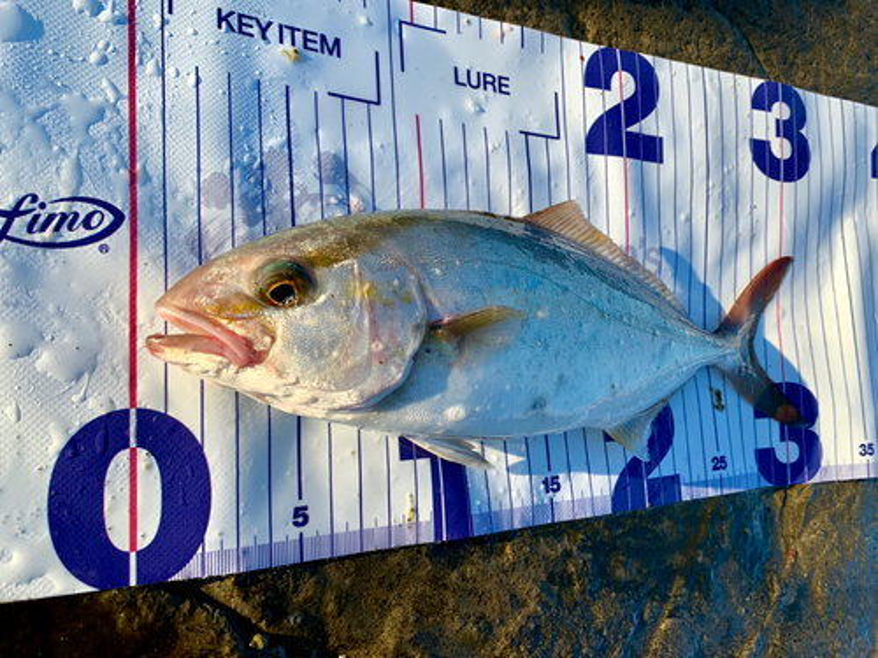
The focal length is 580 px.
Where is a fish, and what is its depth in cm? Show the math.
Location: (457, 327)
Endpoints: (157, 311), (752, 348)
Span in pixels = √((752 - 157)² + (348 - 311)²) = 596 px
True span ≈ 26.3 cm
Distance = focal length · true span / span in pixels = 580 · 26.3 / 596 = 25.6 cm
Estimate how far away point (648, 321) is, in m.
0.312
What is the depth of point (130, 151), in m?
0.296
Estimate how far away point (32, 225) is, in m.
0.278
